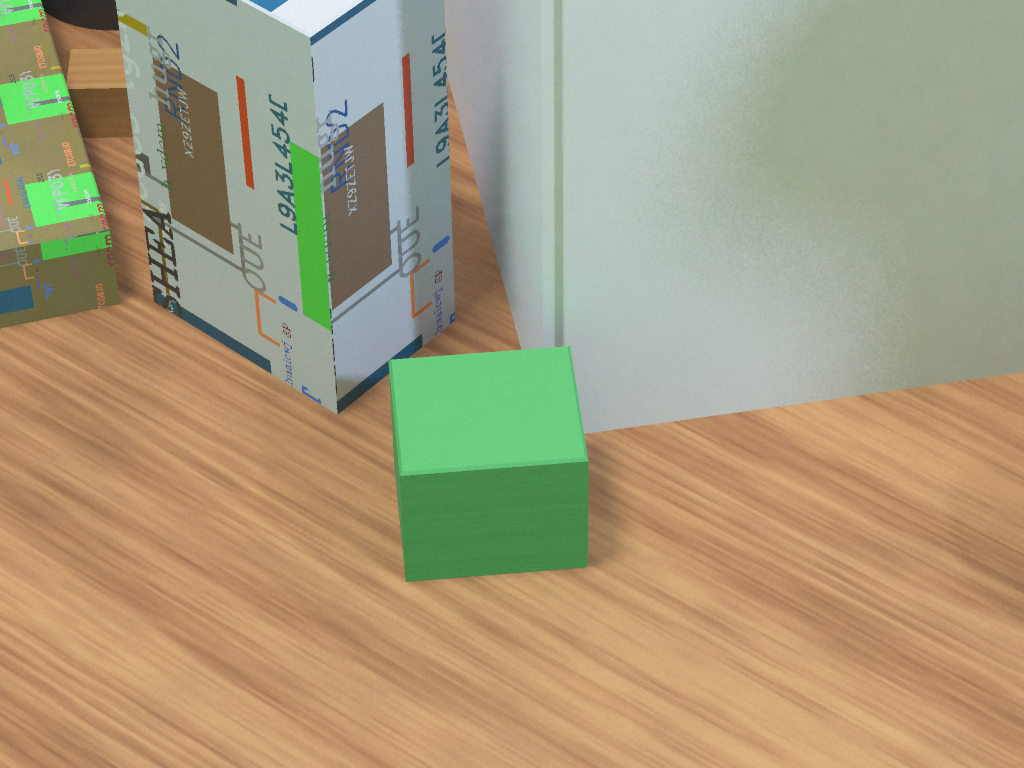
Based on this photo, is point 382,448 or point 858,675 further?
point 382,448

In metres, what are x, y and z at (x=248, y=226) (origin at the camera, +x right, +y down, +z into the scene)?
(-0.087, -0.052, 1.011)

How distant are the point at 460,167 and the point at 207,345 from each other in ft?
0.419

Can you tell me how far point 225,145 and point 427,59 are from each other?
7.1 cm

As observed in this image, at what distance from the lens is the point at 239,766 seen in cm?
93.4

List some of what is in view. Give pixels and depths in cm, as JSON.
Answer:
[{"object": "block", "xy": [489, 463], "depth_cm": 95.3}]

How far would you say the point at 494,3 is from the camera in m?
1.010

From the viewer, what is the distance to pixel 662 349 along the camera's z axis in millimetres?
1013

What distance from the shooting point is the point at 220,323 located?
105.9cm

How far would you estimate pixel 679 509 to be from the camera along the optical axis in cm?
100.8

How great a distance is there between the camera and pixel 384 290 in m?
1.027

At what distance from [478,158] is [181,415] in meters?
0.152

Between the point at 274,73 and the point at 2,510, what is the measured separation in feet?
0.582

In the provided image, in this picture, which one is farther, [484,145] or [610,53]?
[484,145]

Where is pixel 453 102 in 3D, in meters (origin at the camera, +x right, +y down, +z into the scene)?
(-0.022, -0.106, 1.160)

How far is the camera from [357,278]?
3.316 ft

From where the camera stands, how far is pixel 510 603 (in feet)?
3.214

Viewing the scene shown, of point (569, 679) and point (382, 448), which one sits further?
point (382, 448)
